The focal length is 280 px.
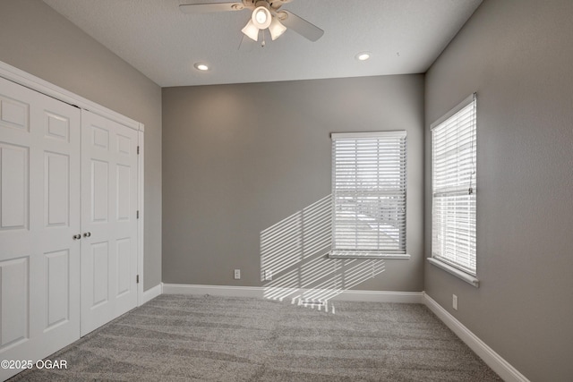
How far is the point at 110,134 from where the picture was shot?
2.87 metres

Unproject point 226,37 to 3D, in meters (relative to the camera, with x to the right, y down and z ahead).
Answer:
(-0.57, -1.45, 2.62)

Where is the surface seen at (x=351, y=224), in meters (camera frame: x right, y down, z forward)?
(0.81, 0.41, 3.46)

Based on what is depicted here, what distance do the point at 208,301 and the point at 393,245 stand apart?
2370mm

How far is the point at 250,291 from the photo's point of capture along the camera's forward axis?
3594 millimetres

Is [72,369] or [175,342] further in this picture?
[175,342]

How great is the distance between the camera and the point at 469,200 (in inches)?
93.1

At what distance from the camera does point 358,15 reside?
2309 mm

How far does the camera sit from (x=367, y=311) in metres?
3.10

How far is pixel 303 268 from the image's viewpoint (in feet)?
11.5

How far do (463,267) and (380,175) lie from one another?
4.46ft

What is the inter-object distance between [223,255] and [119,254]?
1.19 meters

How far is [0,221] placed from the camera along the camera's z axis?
1.90 metres

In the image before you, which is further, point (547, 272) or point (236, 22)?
point (236, 22)

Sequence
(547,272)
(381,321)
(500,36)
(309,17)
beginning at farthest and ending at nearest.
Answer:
(381,321), (309,17), (500,36), (547,272)

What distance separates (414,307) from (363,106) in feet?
8.12

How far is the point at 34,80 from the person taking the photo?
2.11 metres

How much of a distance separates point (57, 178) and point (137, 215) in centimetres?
106

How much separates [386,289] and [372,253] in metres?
0.47

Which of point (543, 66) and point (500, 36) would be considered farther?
point (500, 36)

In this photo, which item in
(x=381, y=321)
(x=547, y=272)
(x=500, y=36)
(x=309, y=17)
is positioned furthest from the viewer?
(x=381, y=321)

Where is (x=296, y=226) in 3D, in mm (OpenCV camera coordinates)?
(131, 457, 3543)

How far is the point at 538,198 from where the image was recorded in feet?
5.33
